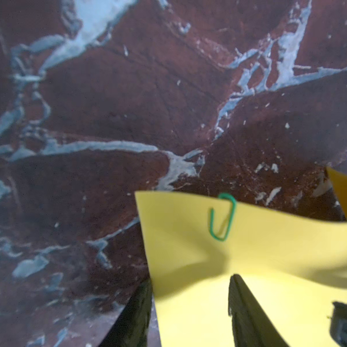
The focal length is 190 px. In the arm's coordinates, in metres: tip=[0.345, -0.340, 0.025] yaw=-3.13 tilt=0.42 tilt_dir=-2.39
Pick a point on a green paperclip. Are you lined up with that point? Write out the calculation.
Green paperclip: pixel (223, 217)
Going straight down, the gripper lands at: (188, 275)
Error right in the picture ≈ 0.018 m
Error up in the picture ≈ 0.028 m
Picture right, in the arm's axes = (cos(yaw), sin(yaw)) = (cos(-3.13), sin(-3.13)) = (-1.000, -0.012)
Picture up, in the arm's axes = (-sin(yaw), cos(yaw)) = (0.012, -1.000)
Move = error right * picture right + error up * picture up = 0.018 * (-1.000, -0.012) + 0.028 * (0.012, -1.000) = (-0.018, -0.028) m
Target = tip + move = (0.345, -0.340) + (-0.018, -0.028) = (0.327, -0.368) m
Length of the move = sqrt((-0.018)^2 + (-0.028)^2) = 0.033 m
Lined up (within 0.02 m)? 0.033 >= 0.02, so no
